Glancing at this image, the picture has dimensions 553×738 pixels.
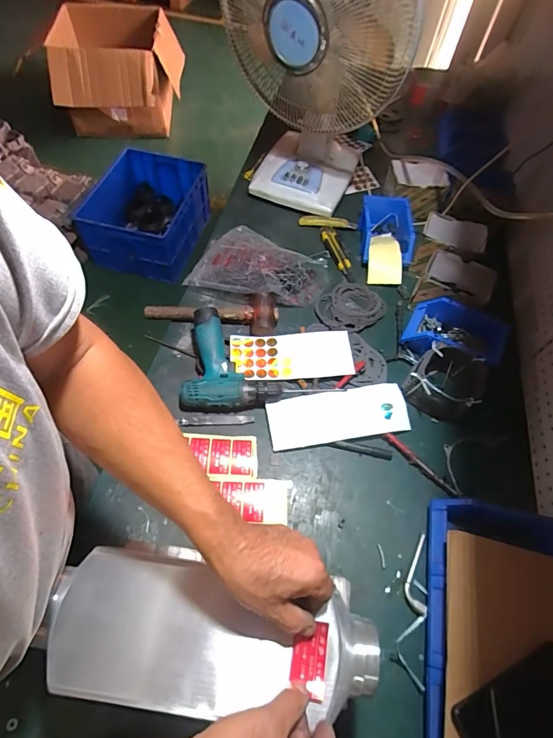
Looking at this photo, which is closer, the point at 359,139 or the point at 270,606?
the point at 270,606

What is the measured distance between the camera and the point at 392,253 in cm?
94.8

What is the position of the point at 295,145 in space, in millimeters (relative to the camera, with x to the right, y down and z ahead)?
(54, -632, 1115)

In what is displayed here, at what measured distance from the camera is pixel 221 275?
0.87 metres

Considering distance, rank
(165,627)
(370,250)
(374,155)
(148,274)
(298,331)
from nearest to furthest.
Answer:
(165,627), (298,331), (370,250), (374,155), (148,274)

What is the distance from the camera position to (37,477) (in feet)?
0.91

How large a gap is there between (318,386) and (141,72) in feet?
7.27

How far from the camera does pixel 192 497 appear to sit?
0.36 m

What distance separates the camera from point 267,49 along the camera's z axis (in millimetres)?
830

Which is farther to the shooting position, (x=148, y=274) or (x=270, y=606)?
(x=148, y=274)

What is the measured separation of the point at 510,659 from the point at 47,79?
299.7 cm

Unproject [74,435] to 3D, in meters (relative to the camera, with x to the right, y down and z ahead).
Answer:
(-0.182, 0.060, 0.355)

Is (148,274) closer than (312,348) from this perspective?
No

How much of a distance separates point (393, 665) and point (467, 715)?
10.9cm

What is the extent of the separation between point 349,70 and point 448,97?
68.0cm

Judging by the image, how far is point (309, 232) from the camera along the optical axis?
1023 mm

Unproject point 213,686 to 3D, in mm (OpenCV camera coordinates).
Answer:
(-62, 310, 384)

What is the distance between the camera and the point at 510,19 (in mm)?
1294

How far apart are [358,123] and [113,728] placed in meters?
1.14

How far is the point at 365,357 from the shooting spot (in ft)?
2.66

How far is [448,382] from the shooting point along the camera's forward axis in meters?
0.81

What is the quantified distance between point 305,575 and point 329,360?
0.48m

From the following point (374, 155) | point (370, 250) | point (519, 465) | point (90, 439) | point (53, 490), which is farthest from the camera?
point (374, 155)
